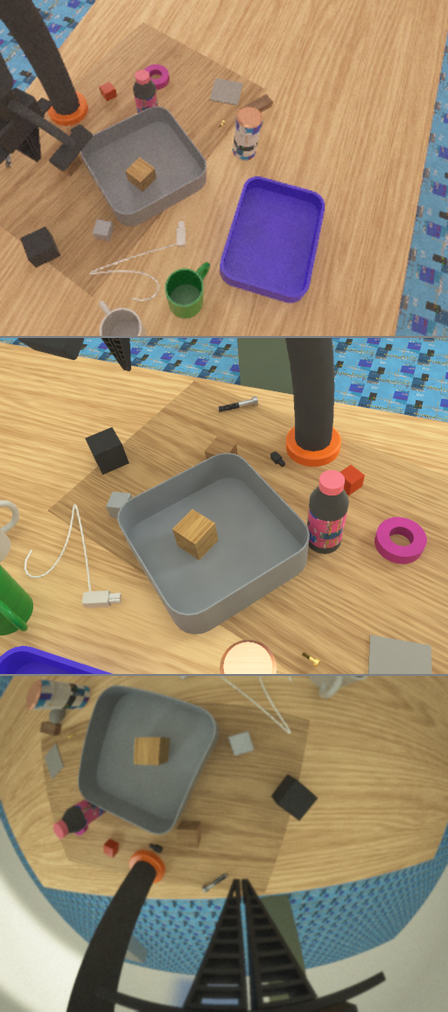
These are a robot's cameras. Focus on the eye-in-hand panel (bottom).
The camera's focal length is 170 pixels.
Does the end effector need a leftward or rightward shift to align with the cube near [294, 797]? Answer in a sentence. -> For the cube near [294, 797], it's right.
How far across, left or right, is the bolt near [213, 882] from the jaws? Tell me briefly. -> Something like 3.7 cm left.
How far would the fingers have to move in a straight line to touch the plug near [156, 847]? Tell me briefly. -> 27.4 cm from the fingertips.
